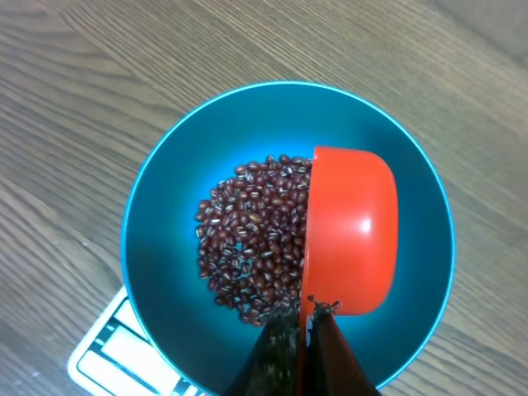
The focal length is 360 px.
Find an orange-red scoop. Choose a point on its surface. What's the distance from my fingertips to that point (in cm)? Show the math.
Where the fingertips would meet: pixel (309, 327), depth ≈ 9.5 cm
Orange-red scoop: pixel (349, 230), depth ≈ 11.3 cm
Forward = object depth - fingertip depth = 11.3 - 9.5 = 1.8 cm
Right of the fingertips ≈ 1.2 cm
Down from the fingertips ≈ -2.4 cm
Total distance = √(forward² + right² + down²) = √(1.8² + 1.2² + (-2.4)²) = 3.2 cm
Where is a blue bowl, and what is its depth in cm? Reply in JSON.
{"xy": [160, 198], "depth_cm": 19.0}
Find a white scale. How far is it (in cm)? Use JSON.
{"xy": [110, 351], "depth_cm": 22.6}
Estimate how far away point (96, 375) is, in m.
0.22
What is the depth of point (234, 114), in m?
0.20
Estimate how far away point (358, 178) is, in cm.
12.0
